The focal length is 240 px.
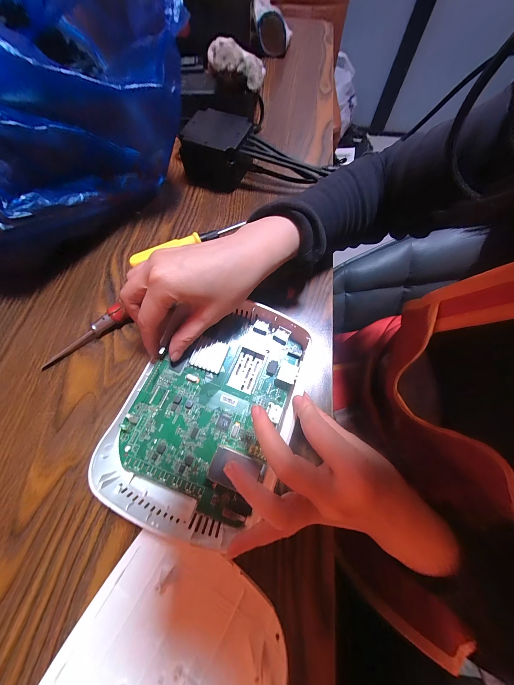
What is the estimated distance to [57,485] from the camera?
19.8cm

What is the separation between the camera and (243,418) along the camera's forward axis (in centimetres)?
21.0

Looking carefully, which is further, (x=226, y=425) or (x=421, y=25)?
(x=421, y=25)

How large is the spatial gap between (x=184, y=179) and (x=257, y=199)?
0.11m

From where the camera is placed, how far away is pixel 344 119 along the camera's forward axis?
1.15 m

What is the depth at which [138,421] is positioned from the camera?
200 millimetres

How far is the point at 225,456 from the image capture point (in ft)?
0.60

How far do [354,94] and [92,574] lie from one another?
5.461ft

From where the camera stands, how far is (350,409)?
1.261 ft

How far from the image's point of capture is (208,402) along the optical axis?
0.695 ft

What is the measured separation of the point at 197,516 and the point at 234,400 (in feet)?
0.29

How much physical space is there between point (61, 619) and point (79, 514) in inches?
2.38

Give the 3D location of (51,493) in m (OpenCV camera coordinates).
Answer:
(-0.165, 0.122, 0.196)

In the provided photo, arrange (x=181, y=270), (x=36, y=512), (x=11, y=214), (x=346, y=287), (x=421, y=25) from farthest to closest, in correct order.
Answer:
(x=421, y=25) → (x=346, y=287) → (x=11, y=214) → (x=36, y=512) → (x=181, y=270)

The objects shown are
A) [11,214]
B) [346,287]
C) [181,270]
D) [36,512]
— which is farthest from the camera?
[346,287]

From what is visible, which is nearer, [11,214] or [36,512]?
[36,512]

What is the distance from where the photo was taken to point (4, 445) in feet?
0.68

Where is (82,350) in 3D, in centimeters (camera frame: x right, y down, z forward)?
(-17.4, 0.8, 24.3)

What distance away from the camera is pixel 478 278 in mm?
162

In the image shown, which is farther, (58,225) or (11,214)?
(58,225)

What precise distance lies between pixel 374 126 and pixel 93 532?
1869 millimetres

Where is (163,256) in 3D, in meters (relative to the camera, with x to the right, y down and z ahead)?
(-0.068, -0.063, 0.178)
